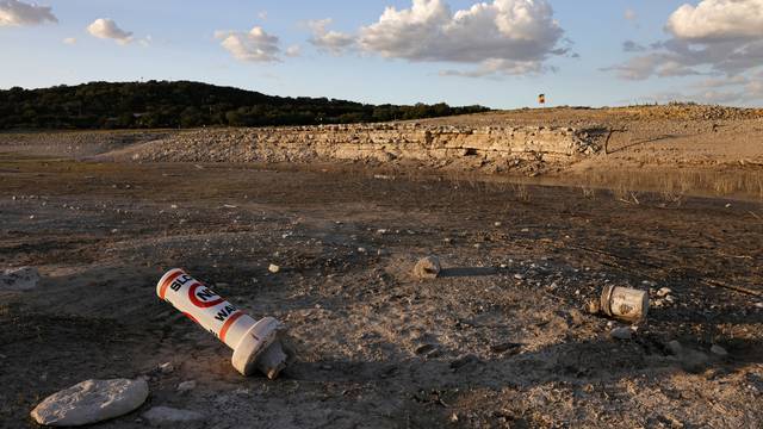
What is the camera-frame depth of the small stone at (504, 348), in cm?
397.0
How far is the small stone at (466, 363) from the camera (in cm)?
380.5
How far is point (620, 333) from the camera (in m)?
4.03
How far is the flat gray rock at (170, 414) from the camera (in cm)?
306.2
